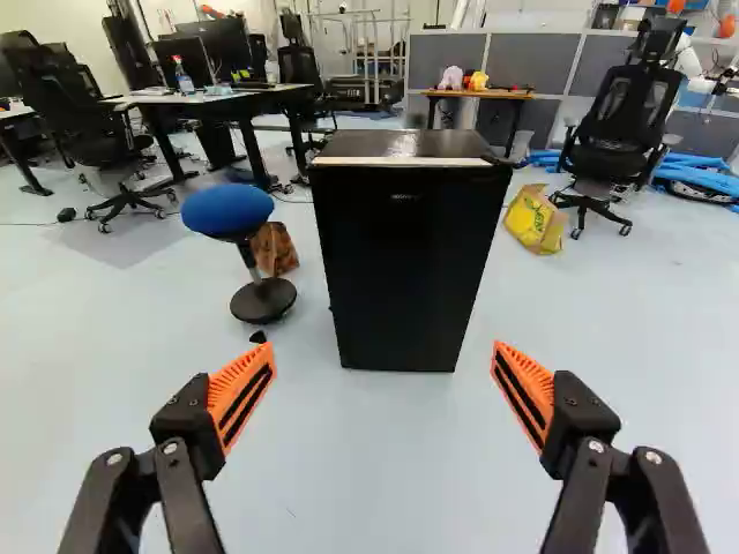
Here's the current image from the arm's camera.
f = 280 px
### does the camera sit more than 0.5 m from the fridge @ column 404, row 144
Yes

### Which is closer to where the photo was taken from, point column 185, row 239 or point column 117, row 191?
Point column 185, row 239

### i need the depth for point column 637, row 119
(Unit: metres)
1.49 m

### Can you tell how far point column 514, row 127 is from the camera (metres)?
2.68 m

